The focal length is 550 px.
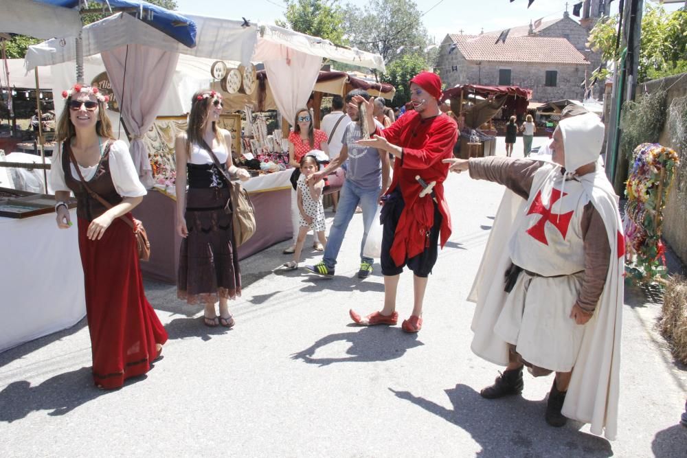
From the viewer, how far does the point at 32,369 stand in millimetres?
3566

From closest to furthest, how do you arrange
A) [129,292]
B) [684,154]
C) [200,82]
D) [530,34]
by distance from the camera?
[129,292]
[684,154]
[200,82]
[530,34]

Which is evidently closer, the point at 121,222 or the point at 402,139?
the point at 121,222

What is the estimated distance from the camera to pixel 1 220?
3717mm

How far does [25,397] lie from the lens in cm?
321

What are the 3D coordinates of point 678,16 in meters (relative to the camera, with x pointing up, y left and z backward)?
(4.02, -6.34, -10.38)

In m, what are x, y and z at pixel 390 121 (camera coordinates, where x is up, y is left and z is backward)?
(2.02, -0.88, -10.25)

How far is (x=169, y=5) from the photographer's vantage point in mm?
39469

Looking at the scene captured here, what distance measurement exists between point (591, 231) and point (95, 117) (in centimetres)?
274

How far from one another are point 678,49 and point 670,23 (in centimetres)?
51

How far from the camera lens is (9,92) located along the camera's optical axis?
1020cm

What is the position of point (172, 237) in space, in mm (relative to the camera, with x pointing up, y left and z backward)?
(-77, 1605, -5152)

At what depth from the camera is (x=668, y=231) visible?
720 centimetres

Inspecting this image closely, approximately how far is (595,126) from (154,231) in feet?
13.6

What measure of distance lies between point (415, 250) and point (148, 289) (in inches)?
106

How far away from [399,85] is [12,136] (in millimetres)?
25352

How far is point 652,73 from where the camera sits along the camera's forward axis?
32.1 ft

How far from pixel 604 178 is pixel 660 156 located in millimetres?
2841

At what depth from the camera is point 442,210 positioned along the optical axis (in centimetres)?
399

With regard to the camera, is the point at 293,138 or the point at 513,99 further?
the point at 513,99

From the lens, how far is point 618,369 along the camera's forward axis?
259 cm

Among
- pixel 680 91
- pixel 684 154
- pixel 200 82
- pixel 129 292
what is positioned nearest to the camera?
pixel 129 292

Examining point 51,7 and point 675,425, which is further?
point 51,7
